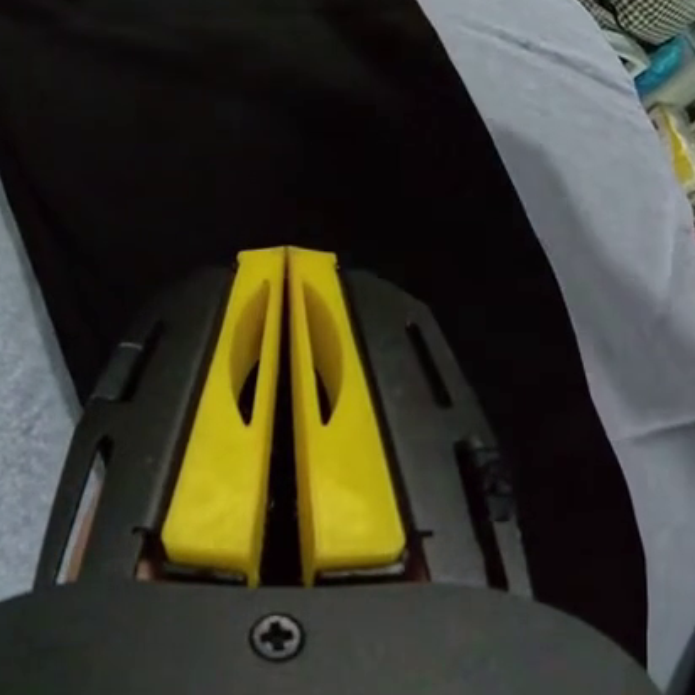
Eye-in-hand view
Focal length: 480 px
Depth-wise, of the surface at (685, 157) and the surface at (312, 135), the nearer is the surface at (312, 135).
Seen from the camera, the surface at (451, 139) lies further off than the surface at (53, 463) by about 0.08 m.
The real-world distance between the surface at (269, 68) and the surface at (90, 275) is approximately 0.11 m.
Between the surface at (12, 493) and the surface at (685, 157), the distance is 1.75 m.
